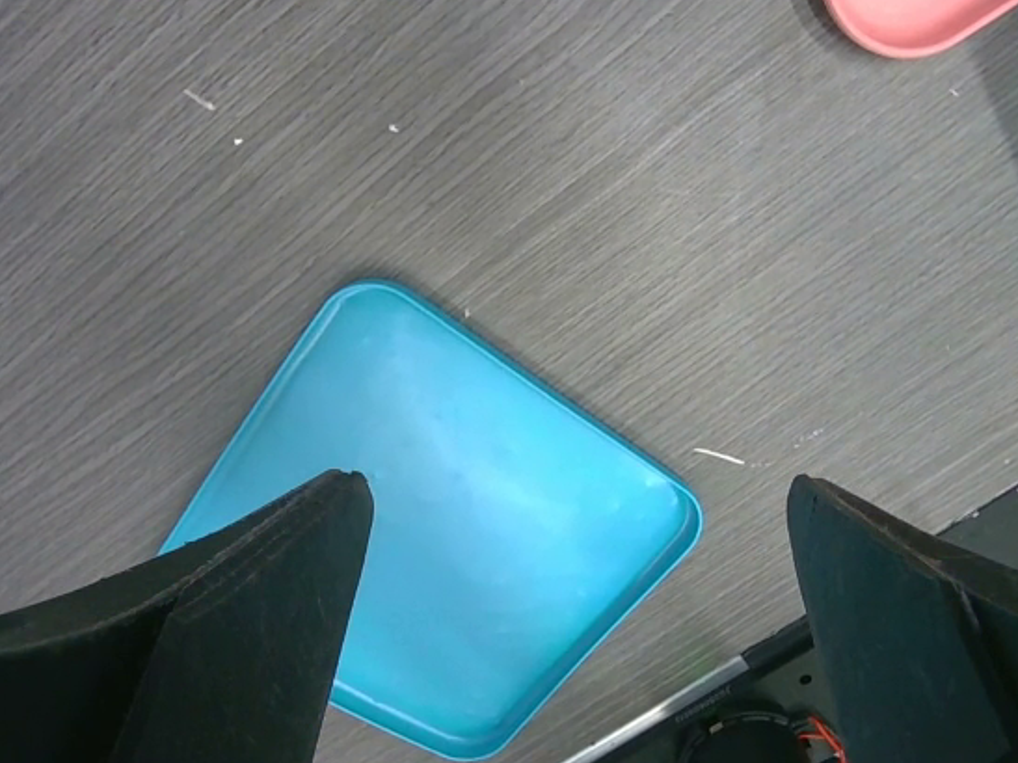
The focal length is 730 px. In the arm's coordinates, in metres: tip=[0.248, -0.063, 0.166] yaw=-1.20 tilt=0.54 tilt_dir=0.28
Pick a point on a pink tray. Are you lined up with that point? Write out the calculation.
Pink tray: at (903, 0)
Spot straight below the gripper: (559, 317)
Gap right in the picture ≈ 0.123 m
Gap up in the picture ≈ 0.114 m
Picture right, in the arm's axes = (cos(yaw), sin(yaw)) = (cos(-1.20), sin(-1.20)) = (0.362, -0.932)
Picture up, in the arm's axes = (-sin(yaw), cos(yaw)) = (0.932, 0.362)
Move = gap right × picture right + gap up × picture up = 0.123 × (0.362, -0.932) + 0.114 × (0.932, 0.362) = (0.151, -0.073) m
New position = tip + move = (0.248, -0.063) + (0.151, -0.073) = (0.399, -0.136) m
Distance to move = √(0.151² + (-0.073)²) = 0.168 m
Lined up (within 0.02 m)? 0.168 ≥ 0.02, so no
